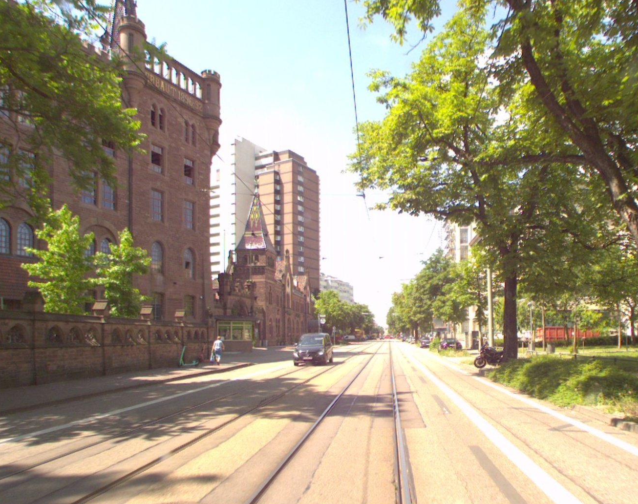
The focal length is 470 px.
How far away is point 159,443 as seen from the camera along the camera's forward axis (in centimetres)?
698

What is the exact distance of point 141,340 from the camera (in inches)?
870

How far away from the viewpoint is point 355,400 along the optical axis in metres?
11.2

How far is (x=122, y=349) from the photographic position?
66.4ft

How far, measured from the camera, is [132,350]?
20.9 metres

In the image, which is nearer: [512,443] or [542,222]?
[512,443]

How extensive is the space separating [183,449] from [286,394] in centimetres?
644

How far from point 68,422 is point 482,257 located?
58.8 ft

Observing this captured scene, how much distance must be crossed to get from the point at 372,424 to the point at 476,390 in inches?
234

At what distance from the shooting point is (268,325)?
193 ft

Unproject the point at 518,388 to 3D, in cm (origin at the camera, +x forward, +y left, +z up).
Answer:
(1340, -607, -405)

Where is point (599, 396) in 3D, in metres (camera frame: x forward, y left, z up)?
(8.95, -5.88, -2.94)

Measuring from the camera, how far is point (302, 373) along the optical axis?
2026cm

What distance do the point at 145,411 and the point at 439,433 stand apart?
6747mm

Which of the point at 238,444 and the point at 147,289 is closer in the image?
the point at 238,444

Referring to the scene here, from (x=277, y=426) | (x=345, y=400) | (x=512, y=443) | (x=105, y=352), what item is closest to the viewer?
(x=512, y=443)

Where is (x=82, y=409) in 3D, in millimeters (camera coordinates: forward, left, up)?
(11313, 5403, -3635)

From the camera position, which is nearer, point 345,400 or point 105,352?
point 345,400

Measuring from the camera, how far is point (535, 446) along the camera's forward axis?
5.91 meters

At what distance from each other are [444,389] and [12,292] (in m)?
25.4

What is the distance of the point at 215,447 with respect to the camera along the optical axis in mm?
6547

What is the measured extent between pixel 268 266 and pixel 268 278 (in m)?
1.51

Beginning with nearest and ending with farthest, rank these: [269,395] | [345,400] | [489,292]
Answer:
[345,400]
[269,395]
[489,292]
